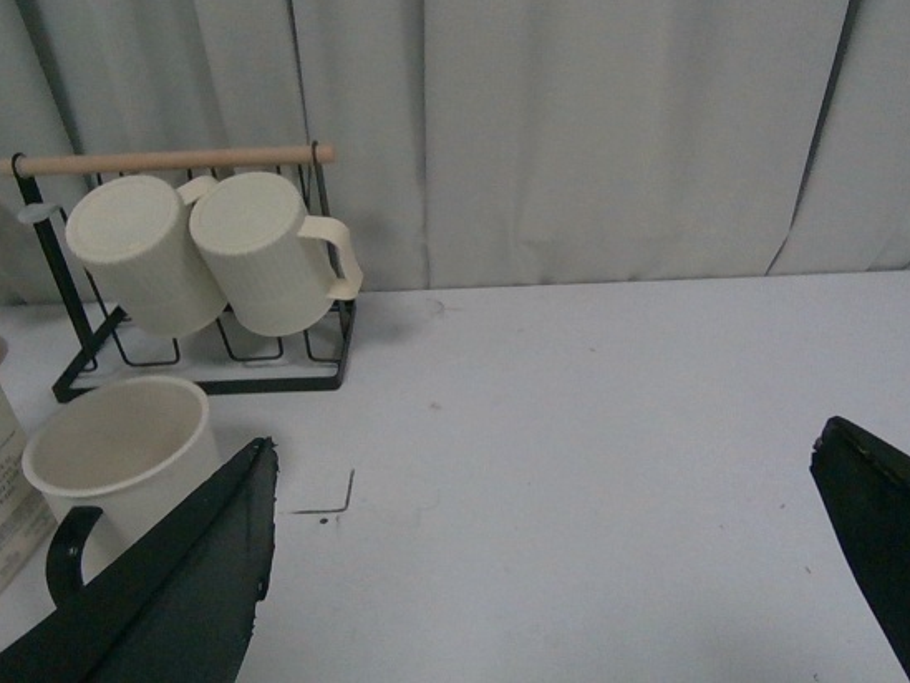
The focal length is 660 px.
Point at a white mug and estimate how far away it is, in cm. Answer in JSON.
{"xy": [126, 231], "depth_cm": 42.2}
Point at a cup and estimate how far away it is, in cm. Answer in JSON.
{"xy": [126, 450], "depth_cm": 40.3}
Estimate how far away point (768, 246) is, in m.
0.632
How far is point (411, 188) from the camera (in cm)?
56.4
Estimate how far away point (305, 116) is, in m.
0.514
